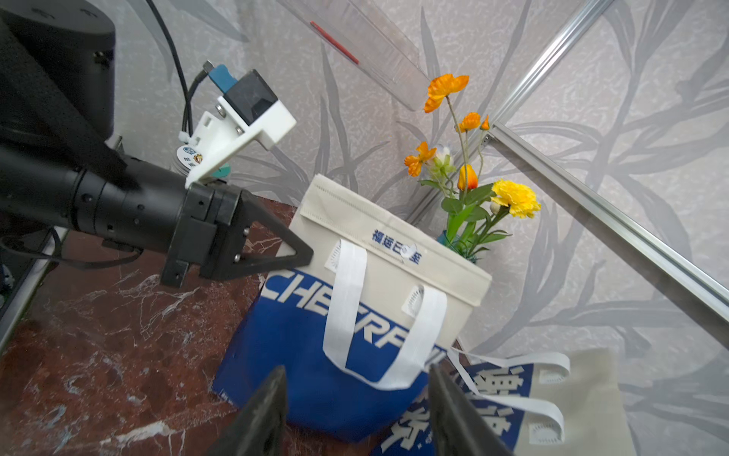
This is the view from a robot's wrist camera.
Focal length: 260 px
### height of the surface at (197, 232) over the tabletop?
about 20.9 cm

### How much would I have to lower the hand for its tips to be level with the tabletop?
about 26.4 cm

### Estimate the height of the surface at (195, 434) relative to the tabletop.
about 0.0 cm

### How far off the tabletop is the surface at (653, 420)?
about 20.2 cm

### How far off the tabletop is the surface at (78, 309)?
about 0.0 cm

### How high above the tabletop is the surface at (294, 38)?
about 28.0 cm

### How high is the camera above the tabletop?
about 34.6 cm

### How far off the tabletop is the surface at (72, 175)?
about 20.0 cm

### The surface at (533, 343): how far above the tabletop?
about 12.3 cm

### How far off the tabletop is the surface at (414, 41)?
about 39.3 cm

